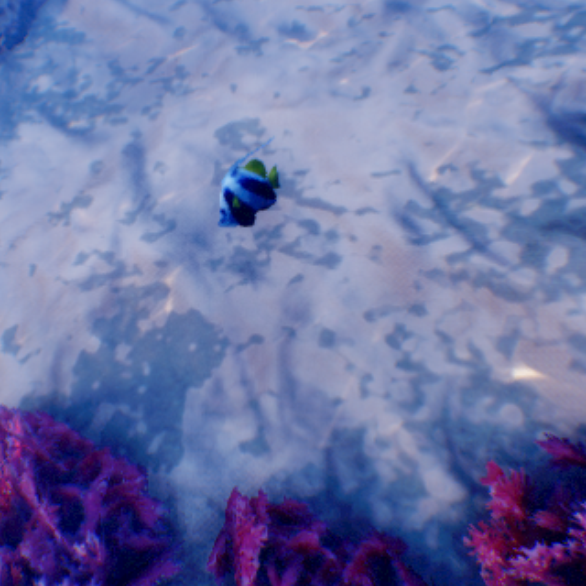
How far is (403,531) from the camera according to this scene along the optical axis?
2.95 metres

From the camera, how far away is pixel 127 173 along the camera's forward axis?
4830 mm

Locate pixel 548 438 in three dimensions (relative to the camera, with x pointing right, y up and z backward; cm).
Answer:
(119, -68, -302)

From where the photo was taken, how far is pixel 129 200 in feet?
15.2

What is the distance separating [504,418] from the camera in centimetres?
311

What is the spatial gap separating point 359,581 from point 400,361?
3.86 ft

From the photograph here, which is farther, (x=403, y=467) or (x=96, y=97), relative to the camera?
(x=96, y=97)

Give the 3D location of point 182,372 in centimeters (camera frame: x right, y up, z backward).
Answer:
(-72, -49, -369)

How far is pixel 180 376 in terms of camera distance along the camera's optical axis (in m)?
3.68

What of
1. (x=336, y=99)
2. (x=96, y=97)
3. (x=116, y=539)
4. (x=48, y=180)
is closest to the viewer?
(x=116, y=539)

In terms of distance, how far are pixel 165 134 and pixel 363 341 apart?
2.69 meters

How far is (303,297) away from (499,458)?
4.62 feet

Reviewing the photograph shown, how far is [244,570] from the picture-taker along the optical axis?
2662 mm

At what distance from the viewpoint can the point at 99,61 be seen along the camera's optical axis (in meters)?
5.82

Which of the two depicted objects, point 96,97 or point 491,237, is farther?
point 96,97

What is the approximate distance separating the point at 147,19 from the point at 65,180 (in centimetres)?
225

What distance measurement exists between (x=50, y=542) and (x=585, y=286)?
3110 millimetres

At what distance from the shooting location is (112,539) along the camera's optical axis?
306 cm

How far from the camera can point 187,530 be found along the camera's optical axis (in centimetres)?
318

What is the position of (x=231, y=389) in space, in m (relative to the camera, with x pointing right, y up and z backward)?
(-0.39, -0.57, -3.55)

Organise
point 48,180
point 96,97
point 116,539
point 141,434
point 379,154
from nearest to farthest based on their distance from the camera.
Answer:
1. point 116,539
2. point 141,434
3. point 379,154
4. point 48,180
5. point 96,97

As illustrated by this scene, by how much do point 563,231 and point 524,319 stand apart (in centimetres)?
62

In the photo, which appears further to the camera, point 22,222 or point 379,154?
point 22,222
